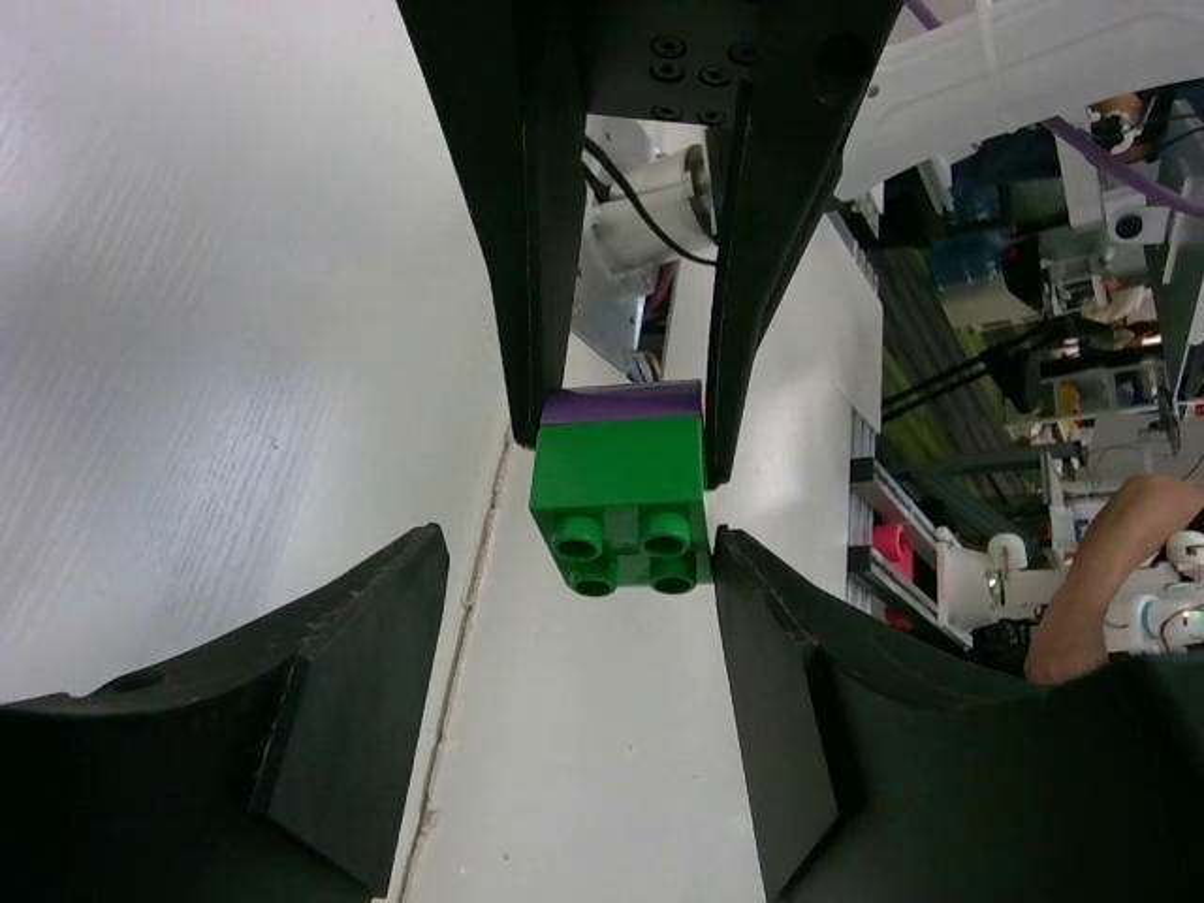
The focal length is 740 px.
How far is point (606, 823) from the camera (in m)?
0.436
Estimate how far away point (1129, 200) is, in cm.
73.3
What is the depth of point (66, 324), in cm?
25.4
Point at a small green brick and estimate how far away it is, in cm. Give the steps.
Position in the image: (621, 484)
Edge pixels: (533, 514), (704, 503)
Span in the image = sqrt((704 - 533)^2 + (514 - 503)^2) = 171 px
Physical span: about 3.0 cm
Distance = focal length * physical span / span in the image = 740 * 3.0 / 171 = 13.0 cm
